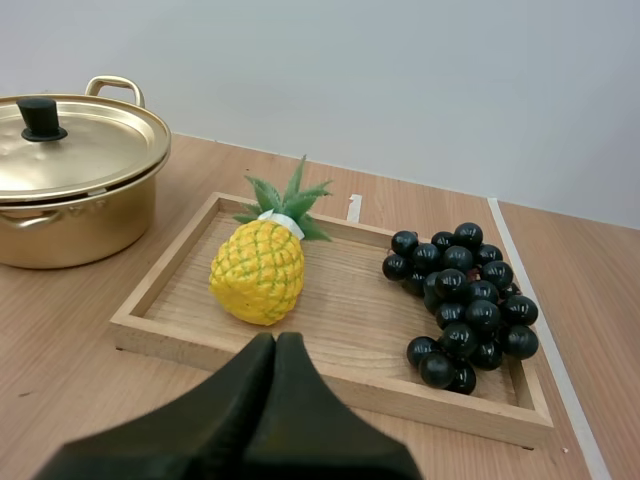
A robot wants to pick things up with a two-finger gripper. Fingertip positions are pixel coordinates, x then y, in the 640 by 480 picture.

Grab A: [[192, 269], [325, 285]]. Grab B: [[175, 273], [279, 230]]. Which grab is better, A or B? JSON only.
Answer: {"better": "A", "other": "slips"}

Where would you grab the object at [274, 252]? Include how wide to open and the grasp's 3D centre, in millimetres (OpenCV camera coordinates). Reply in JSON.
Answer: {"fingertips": [[196, 274], [318, 280]], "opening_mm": 80, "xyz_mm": [-42, 22, 256]}

